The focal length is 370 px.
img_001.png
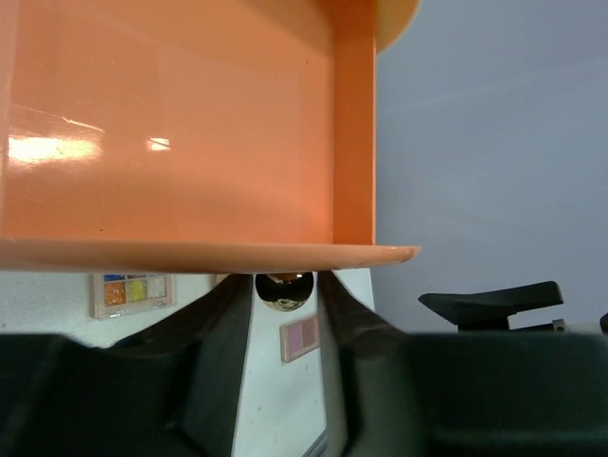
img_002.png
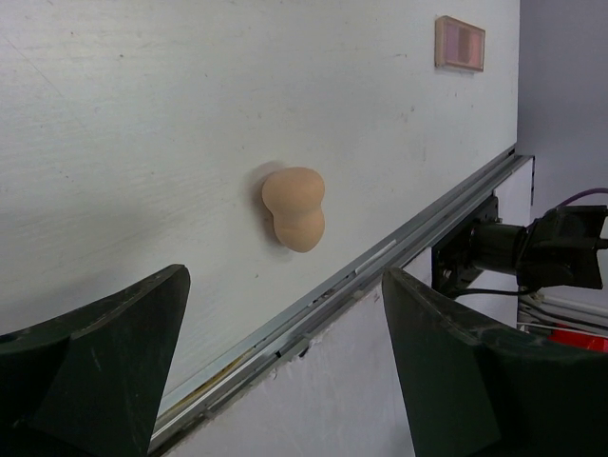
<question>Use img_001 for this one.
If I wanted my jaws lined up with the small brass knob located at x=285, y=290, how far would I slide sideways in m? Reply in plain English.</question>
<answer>The lateral move that lines the hand up with the small brass knob located at x=285, y=290 is 0.001 meters to the right.</answer>
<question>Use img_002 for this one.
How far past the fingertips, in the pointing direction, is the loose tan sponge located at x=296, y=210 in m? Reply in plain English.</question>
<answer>In the gripper's forward direction, the gap from the tips to the loose tan sponge located at x=296, y=210 measures 0.069 meters.</answer>
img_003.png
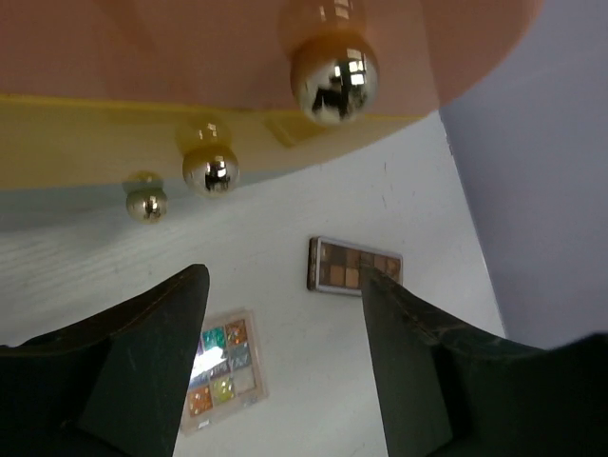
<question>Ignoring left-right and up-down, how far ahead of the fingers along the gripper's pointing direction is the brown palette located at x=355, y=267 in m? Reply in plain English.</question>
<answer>The approach-axis offset between the TCP and the brown palette located at x=355, y=267 is 0.132 meters.</answer>
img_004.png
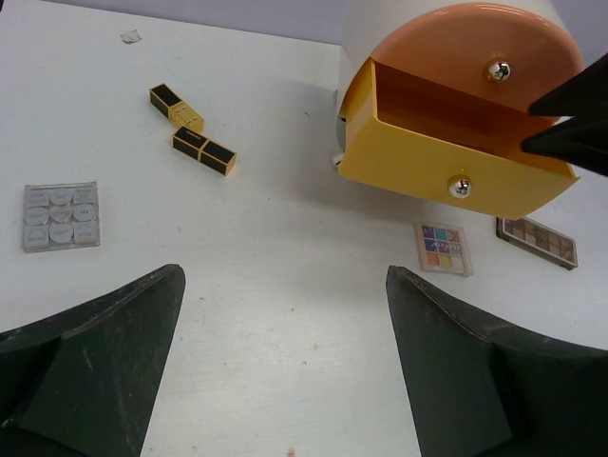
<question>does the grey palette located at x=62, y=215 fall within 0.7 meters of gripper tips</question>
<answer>yes</answer>
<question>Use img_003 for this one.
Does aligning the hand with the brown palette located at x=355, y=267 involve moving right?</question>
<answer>yes</answer>
